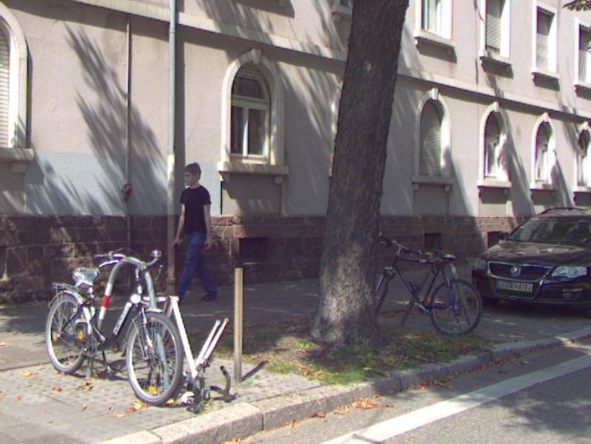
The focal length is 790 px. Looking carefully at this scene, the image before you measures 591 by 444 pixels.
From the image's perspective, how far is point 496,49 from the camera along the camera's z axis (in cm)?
2068

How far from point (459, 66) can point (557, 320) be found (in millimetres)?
9090

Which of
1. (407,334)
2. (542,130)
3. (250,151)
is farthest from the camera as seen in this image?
(542,130)

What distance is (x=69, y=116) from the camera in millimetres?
10383

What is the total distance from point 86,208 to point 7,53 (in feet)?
7.51

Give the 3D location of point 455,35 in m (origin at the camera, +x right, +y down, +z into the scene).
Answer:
(3.47, -4.05, 18.82)

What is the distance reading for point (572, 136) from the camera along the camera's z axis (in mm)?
24536

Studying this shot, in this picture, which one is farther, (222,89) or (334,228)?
(222,89)

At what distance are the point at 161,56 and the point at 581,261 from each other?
6505mm

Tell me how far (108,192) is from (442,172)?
9.82m

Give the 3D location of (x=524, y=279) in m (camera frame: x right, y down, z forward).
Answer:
(3.10, 0.77, 11.95)

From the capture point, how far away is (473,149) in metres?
19.7

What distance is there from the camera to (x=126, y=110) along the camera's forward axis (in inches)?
441

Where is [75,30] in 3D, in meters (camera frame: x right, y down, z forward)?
(-2.99, -2.52, 10.44)

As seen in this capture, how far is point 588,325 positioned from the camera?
37.2ft

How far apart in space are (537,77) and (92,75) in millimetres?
15059

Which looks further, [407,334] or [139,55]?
[139,55]

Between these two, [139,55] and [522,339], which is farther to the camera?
[139,55]

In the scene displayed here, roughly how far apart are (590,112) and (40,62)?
19453mm

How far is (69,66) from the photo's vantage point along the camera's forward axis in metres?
10.4

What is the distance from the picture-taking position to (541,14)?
23.1m

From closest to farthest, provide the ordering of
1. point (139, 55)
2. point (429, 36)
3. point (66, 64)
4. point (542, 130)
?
point (66, 64), point (139, 55), point (429, 36), point (542, 130)

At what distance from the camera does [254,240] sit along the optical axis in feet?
45.0
